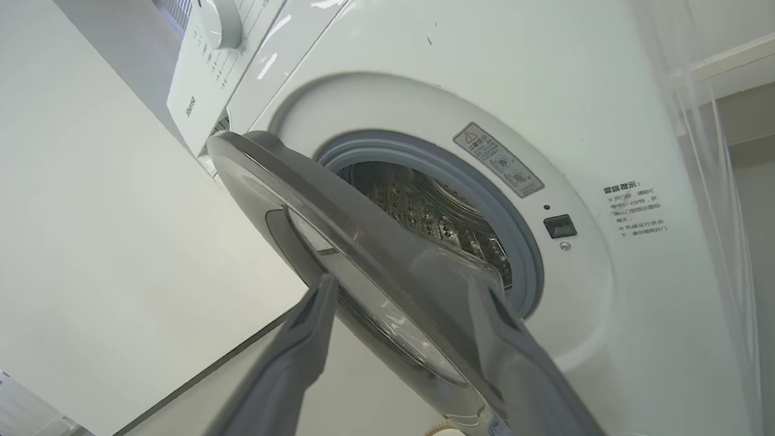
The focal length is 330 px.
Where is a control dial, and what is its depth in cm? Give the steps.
Position in the image: (220, 12)
Endpoints: (199, 19), (239, 14)
Span in pixels = sqrt((239 - 199)^2 + (19 - 14)^2) = 40 px
Real span ≈ 3.8 cm
Depth = focal length * real span / span in pixels = 330 * 3.8 / 40 = 31.4 cm
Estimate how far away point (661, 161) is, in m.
0.185
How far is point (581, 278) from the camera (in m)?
0.303
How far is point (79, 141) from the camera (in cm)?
133.5
